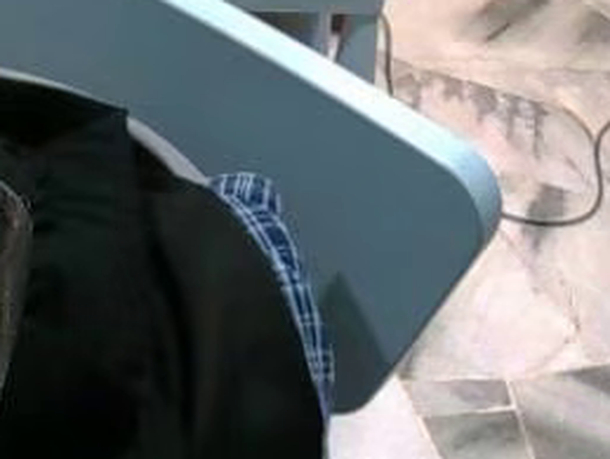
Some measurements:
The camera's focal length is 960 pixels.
- What's the distance from my viewpoint to the surface at (465,401)? (in cm)
- 121.4 centimeters.
- What's the distance from my viewpoint to the surface at (194,31)? (in cm)
- 46.2 centimeters.
- What's the distance from my viewpoint to the surface at (604,410)? (in cm)
- 124.6 centimeters.
- What's the distance from my viewpoint to the surface at (542,144)? (in cm)
- 160.5 centimeters.
